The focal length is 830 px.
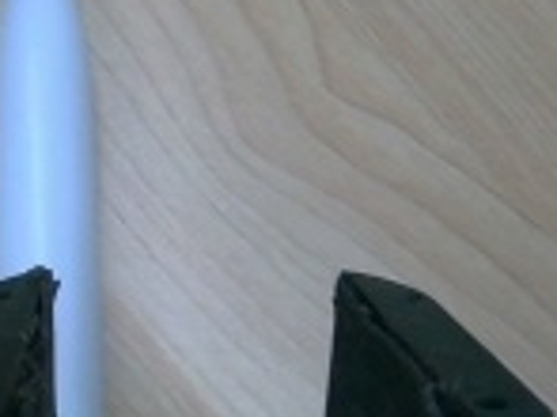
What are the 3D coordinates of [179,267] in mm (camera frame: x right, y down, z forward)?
(-23, 14, 189)

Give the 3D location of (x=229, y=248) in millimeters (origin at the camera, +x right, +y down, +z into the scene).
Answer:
(-12, 9, 193)

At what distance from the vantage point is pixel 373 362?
9.0 cm

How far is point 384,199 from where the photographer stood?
0.664 ft

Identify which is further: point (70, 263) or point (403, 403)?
point (70, 263)

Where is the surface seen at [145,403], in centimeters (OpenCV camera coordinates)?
(-3.0, 4.3, 17.9)

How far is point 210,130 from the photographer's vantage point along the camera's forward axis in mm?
200

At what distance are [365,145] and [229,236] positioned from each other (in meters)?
0.040

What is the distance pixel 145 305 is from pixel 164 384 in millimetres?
19

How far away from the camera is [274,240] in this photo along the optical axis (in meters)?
0.195

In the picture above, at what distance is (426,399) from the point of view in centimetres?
7.8

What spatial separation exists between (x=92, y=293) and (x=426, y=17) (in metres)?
0.108

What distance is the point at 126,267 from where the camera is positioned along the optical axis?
187mm

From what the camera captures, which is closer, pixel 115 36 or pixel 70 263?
pixel 70 263

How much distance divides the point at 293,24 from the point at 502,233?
0.070 m

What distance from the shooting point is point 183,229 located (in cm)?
19.2

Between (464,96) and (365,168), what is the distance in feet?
0.101

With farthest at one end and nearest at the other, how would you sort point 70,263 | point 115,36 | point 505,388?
point 115,36, point 70,263, point 505,388

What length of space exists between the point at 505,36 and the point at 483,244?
0.054 meters

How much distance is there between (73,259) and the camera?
0.170 meters

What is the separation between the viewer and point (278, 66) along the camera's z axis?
0.208 metres

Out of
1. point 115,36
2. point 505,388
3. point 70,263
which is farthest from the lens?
point 115,36

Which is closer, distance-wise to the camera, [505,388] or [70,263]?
[505,388]
